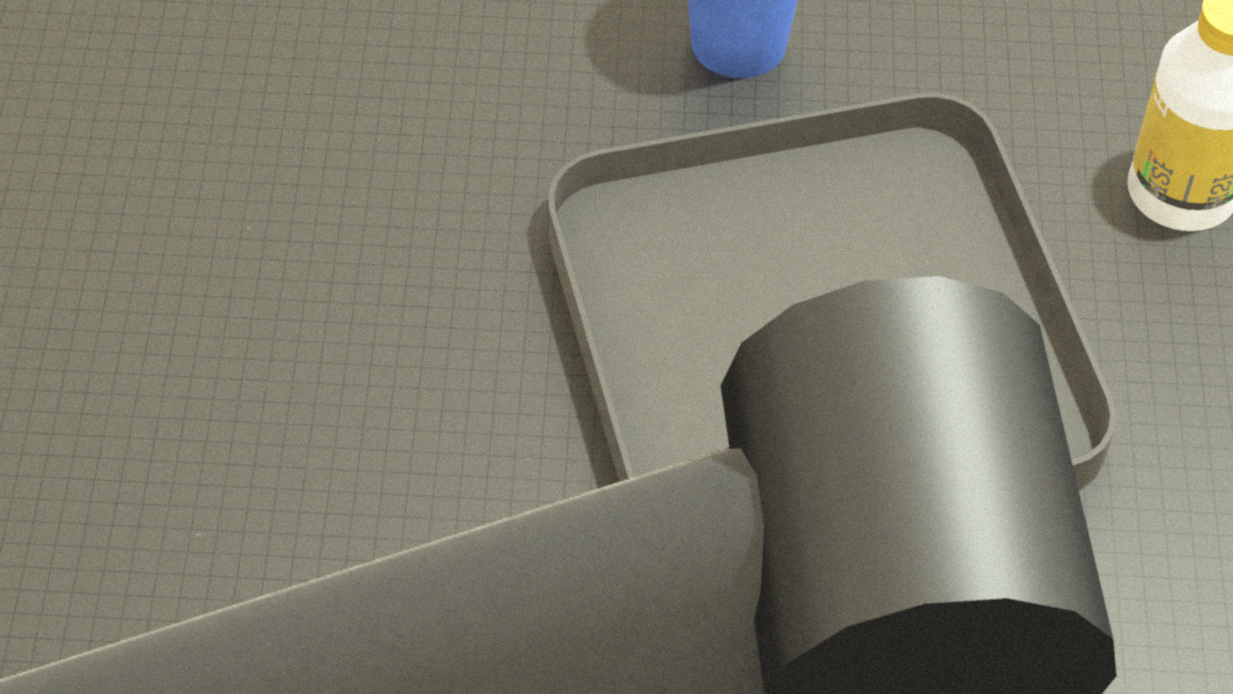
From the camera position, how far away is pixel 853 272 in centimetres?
118.7

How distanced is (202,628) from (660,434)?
0.663 m

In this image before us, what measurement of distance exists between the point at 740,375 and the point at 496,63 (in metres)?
0.832

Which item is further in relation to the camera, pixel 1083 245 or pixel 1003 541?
pixel 1083 245

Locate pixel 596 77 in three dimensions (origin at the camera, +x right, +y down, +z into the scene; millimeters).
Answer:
(-10, -131, 1258)

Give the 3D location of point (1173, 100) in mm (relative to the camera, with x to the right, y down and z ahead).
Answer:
(248, -110, 1151)

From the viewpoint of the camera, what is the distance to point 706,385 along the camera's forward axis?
3.767 feet

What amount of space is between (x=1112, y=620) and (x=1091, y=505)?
0.188 ft

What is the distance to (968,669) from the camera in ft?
1.372

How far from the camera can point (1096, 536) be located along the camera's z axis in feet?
3.639

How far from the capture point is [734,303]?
1.175 metres

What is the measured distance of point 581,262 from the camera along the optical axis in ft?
3.894

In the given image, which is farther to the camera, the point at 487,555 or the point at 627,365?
the point at 627,365

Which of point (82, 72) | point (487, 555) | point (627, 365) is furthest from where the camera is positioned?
point (82, 72)

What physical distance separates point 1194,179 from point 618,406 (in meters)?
0.285

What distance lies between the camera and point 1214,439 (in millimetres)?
1140

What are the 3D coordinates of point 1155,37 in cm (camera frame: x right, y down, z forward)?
(26.7, -15.3, 128.0)

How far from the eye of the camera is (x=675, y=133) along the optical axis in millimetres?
1238

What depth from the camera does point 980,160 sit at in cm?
122.7

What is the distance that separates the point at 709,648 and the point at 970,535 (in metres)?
0.052

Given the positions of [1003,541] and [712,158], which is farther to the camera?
[712,158]

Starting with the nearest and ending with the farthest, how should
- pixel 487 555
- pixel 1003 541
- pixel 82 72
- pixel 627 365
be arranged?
pixel 1003 541 < pixel 487 555 < pixel 627 365 < pixel 82 72

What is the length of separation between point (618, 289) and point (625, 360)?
4.0cm
